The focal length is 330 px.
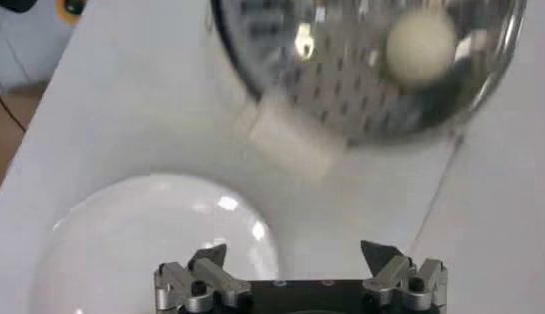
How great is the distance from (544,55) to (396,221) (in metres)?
0.37

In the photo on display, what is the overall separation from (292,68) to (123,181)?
24.9 cm

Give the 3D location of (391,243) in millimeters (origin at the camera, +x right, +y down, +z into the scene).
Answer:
(202, 146, 548)

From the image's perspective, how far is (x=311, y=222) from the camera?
1.654 feet

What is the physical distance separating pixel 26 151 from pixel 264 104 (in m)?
0.31

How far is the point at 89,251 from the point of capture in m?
0.41

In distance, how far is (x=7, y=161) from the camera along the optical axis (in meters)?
1.07

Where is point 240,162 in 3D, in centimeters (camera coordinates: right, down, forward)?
(-4.4, 0.7, 46.9)

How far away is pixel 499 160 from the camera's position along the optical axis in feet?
1.86

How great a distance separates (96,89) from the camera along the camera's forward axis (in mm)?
414

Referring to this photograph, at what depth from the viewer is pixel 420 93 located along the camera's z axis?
0.35 metres

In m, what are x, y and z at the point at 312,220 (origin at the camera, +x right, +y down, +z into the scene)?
(0.061, 0.097, 0.504)

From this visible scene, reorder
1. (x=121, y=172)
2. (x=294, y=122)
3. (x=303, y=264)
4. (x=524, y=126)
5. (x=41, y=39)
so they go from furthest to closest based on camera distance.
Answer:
(x=41, y=39), (x=524, y=126), (x=303, y=264), (x=121, y=172), (x=294, y=122)

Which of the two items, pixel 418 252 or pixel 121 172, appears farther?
pixel 418 252

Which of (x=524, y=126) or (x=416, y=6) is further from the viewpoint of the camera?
(x=524, y=126)

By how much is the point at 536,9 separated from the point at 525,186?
0.996 feet

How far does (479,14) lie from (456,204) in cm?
33.1

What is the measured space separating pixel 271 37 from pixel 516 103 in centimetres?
48.1

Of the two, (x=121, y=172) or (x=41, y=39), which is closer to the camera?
(x=121, y=172)

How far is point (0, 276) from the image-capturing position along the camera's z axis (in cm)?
39.3

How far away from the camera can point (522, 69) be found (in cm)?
54.7

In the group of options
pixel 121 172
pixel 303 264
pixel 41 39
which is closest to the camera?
pixel 121 172

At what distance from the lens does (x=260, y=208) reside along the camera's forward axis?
1.575 feet
